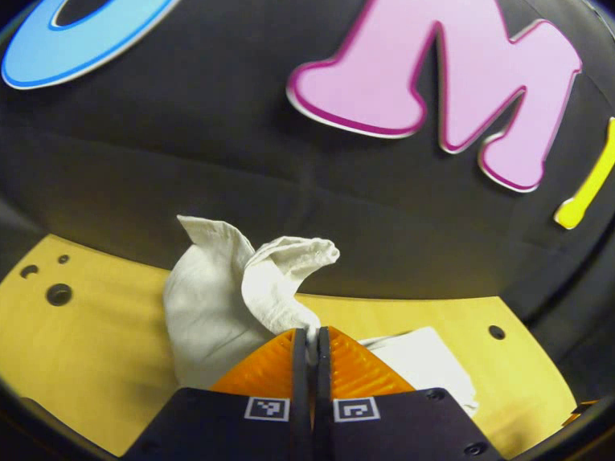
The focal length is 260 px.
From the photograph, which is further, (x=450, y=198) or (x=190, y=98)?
(x=450, y=198)

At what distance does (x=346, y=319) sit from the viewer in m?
0.378

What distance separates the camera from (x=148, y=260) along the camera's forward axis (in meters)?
0.348

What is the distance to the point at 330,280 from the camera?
37.4 cm

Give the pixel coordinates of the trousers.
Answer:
(236, 299)

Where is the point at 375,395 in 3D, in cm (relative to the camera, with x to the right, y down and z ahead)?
(2.4, 6.8, 7.2)

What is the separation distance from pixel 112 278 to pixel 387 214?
16.59 inches

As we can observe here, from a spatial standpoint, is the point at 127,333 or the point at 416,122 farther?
the point at 127,333

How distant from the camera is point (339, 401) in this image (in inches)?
2.62

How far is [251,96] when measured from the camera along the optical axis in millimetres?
173

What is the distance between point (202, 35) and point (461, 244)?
0.414 m

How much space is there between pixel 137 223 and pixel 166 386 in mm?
233

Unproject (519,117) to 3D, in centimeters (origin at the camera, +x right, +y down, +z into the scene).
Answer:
(23.1, -13.4, 18.1)

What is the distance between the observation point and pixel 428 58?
0.148 meters

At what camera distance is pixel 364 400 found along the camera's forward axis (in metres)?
0.065

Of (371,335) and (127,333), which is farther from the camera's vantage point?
(371,335)

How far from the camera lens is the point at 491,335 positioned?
415 millimetres

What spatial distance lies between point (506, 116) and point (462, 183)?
0.103 m
